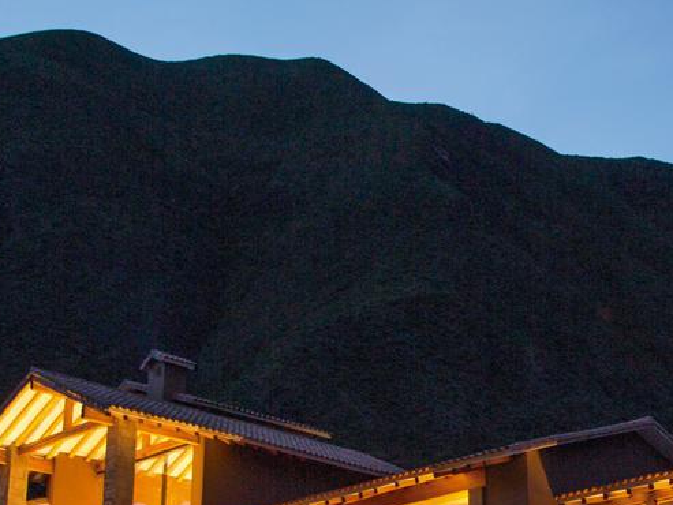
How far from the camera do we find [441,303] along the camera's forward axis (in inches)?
3089

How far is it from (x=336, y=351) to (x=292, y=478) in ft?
135

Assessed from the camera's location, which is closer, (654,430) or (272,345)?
(654,430)

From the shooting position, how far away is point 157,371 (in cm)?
3519

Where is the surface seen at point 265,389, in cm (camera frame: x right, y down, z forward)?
(-342, 666, 7007)

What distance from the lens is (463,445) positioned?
6752cm

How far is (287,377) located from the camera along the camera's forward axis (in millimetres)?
70999

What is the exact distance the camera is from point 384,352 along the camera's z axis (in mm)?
73671

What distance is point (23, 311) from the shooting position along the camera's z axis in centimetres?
8070

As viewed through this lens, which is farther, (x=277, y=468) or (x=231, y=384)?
(x=231, y=384)

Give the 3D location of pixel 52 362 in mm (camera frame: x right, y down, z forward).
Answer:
(-14667, 5710, 75683)

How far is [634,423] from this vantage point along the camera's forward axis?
94.9ft

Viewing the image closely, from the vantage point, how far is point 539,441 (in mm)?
26813

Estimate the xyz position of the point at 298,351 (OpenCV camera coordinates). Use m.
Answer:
(-1.92, 5.04, 73.29)

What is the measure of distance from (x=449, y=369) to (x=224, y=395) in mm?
11665

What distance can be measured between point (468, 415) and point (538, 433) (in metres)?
3.55

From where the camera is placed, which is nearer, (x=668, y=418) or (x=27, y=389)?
(x=27, y=389)

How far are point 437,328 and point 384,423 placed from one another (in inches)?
356

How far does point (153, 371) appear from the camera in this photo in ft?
116

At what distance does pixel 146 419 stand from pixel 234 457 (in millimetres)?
2726

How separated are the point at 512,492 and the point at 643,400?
170ft
